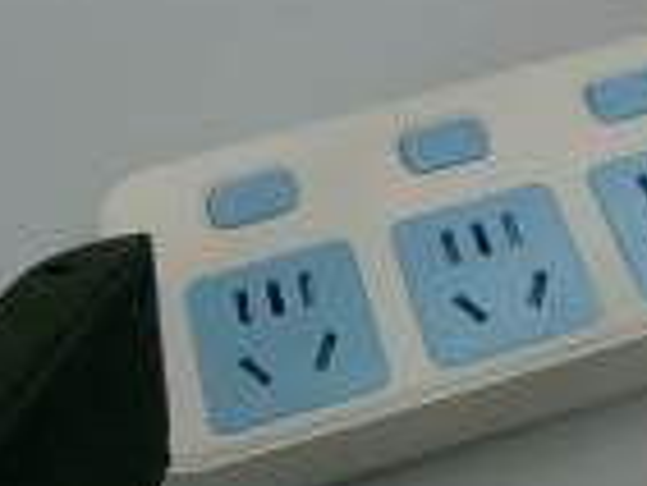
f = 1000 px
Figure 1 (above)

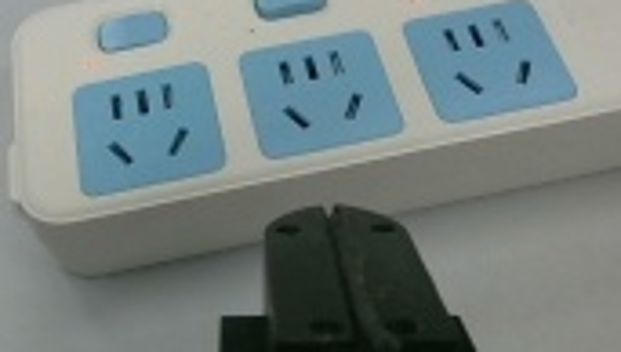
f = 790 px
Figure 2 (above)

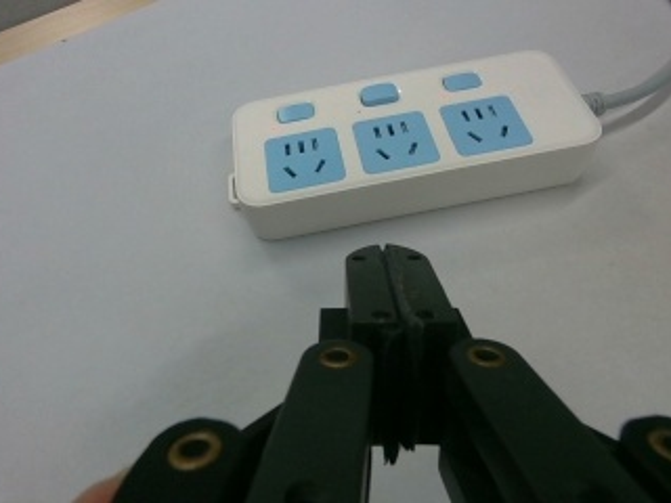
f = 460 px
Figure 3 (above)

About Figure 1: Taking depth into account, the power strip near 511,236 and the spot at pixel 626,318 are 28 millimetres apart.
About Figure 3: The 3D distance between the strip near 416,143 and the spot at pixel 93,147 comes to 191 millimetres.
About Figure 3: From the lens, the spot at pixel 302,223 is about 209 millimetres away.
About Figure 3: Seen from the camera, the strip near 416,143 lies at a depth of 205 millimetres.
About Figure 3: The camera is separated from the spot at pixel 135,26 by 342 millimetres.
